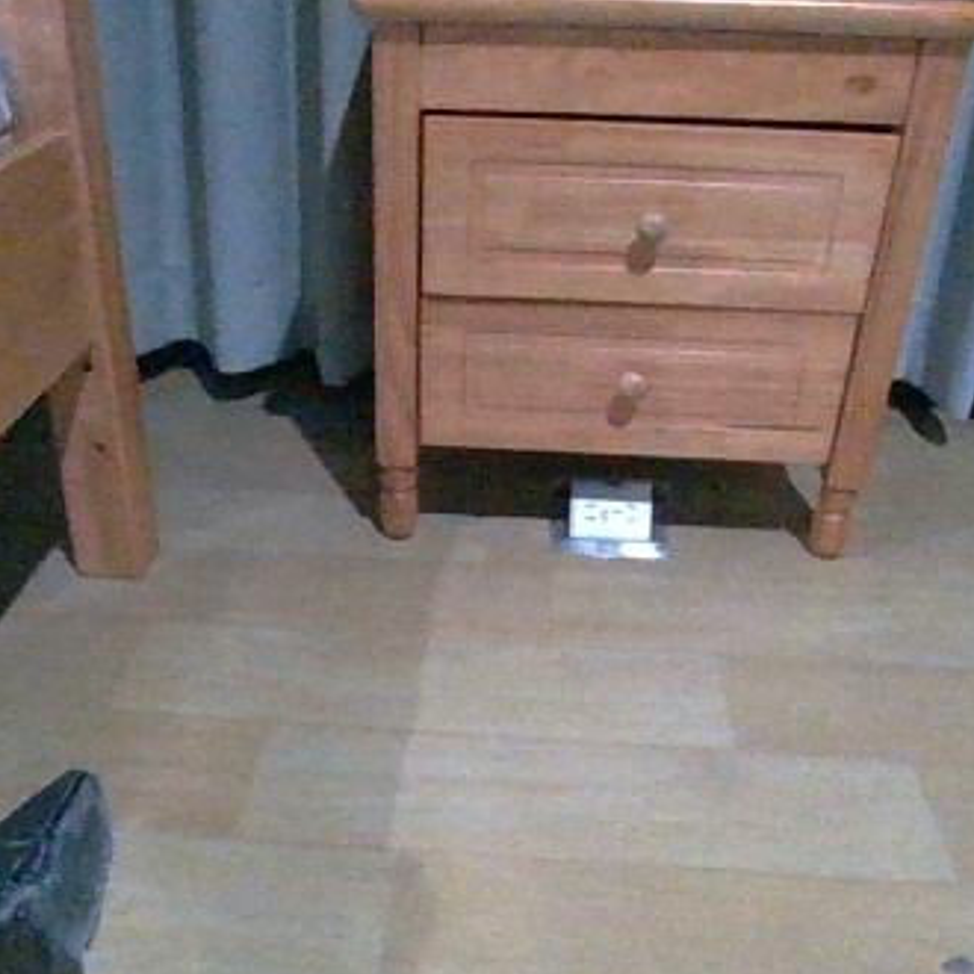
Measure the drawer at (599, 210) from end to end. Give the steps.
Physical size ≈ 36.7 cm
Opposite edges: (423, 203), (880, 223)
Size in pixels = √((880 - 423)² + (223 - 203)²) = 457 px
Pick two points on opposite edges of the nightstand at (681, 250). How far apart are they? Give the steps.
Physical size ≈ 44.1 cm
Opposite edges: (376, 236), (918, 262)
Size in pixels = √((918 - 376)² + (262 - 236)²) = 543 px
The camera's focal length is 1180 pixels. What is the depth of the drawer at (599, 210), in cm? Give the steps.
Depth = focal length × physical size / size in pixels = 1180 × 36.7 / 457 = 94.8 cm
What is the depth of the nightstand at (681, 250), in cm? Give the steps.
Depth = focal length × physical size / size in pixels = 1180 × 44.1 / 543 = 95.8 cm
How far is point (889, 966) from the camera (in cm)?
71.4
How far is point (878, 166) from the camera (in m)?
0.920
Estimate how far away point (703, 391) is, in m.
1.023
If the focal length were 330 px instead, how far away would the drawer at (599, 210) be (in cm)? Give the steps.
Depth = focal length × physical size / size in pixels = 330 × 36.7 / 457 = 26.5 cm
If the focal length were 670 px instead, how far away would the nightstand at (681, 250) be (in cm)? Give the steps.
Depth = focal length × physical size / size in pixels = 670 × 44.1 / 543 = 54.4 cm
